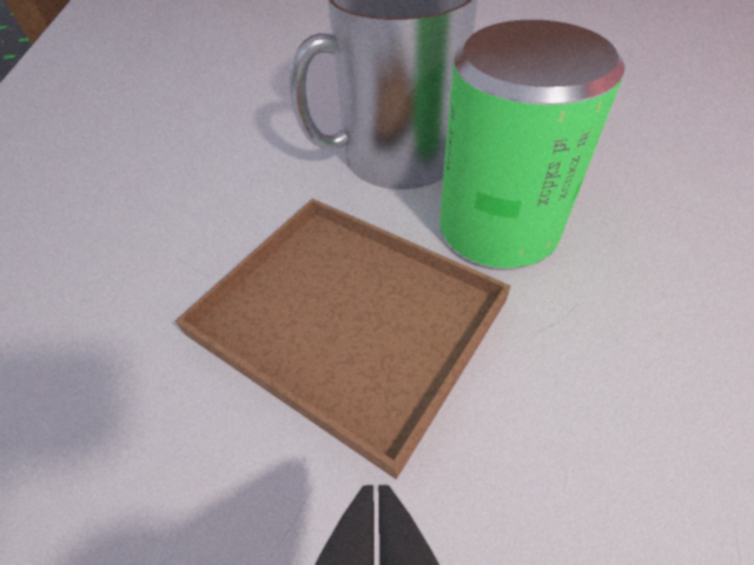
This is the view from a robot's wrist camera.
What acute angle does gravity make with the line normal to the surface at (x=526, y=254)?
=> 90 deg
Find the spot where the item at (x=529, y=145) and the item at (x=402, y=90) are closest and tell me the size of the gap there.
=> 22mm
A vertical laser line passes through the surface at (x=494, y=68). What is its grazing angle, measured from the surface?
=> 90 deg
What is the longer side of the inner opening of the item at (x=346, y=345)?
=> 131mm
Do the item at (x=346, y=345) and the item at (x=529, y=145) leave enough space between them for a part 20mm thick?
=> no
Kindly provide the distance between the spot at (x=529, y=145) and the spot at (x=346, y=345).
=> 129mm
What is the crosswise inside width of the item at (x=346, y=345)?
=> 107mm
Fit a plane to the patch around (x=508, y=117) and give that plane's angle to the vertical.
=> 0 deg
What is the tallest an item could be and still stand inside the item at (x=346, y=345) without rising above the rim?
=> 11mm
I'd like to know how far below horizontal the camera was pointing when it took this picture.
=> 51 deg
